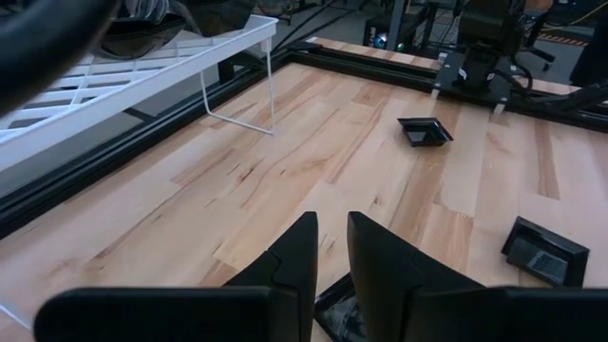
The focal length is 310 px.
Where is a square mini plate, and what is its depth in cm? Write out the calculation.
Position in the image: (425, 131)
Edge pixels: (404, 132), (447, 132)
Size in pixels = 447 − 404 = 43 px
Real size ≈ 6.1 cm
Depth = focal length × real size ÷ size in pixels = 310 × 6.1 ÷ 43 = 44.0 cm
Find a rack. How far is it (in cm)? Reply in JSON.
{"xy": [70, 110], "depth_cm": 18.7}
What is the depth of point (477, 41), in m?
0.499
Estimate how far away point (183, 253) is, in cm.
29.2
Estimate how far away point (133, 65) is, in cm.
26.9
